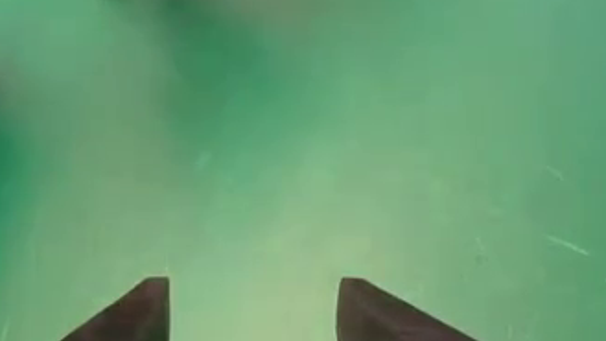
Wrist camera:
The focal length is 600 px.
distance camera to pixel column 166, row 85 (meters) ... 0.30
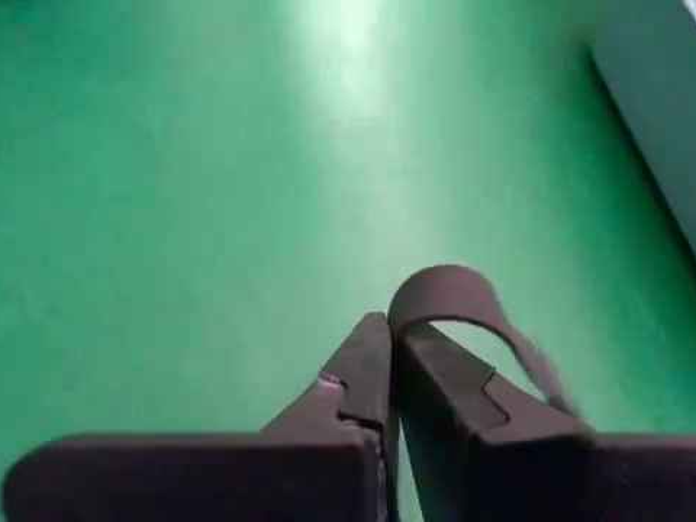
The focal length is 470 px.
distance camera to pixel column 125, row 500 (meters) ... 0.04
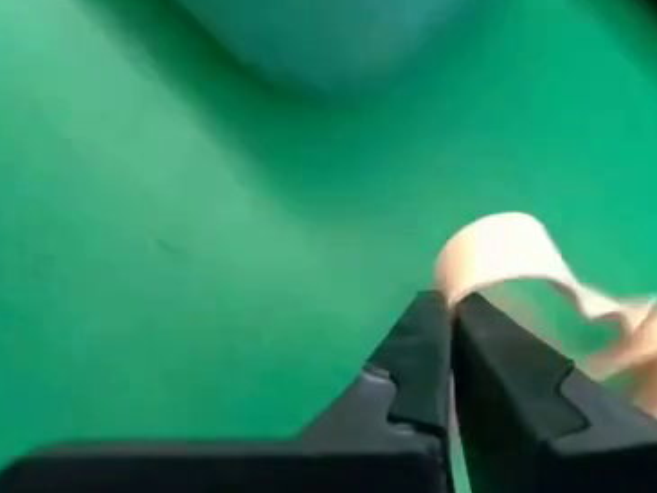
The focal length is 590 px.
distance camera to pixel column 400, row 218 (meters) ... 0.23
